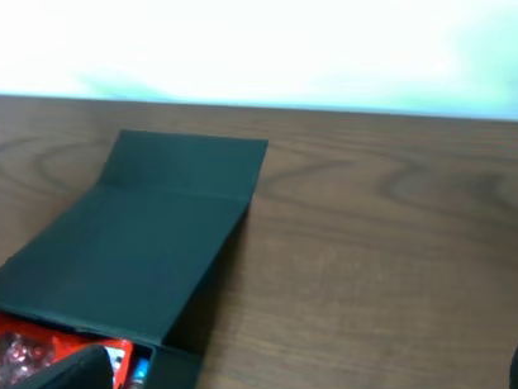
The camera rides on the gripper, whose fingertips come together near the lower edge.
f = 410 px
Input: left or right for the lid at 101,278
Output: left
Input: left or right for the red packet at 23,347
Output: left
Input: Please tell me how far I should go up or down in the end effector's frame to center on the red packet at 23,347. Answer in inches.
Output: down: 7.0
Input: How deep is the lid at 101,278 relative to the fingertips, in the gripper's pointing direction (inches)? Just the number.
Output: 9.5
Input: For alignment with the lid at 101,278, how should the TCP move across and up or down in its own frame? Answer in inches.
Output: left: 7.3, down: 4.9
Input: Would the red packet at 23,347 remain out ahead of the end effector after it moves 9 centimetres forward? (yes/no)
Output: yes
